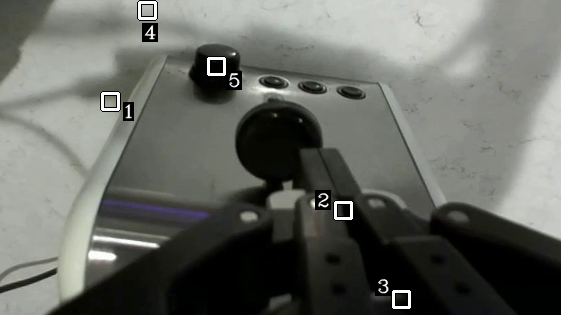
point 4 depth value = 0.30 m
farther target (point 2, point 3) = point 2
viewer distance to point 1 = 0.34 m
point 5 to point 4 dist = 0.08 m
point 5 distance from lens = 0.26 m
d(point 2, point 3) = 0.03 m
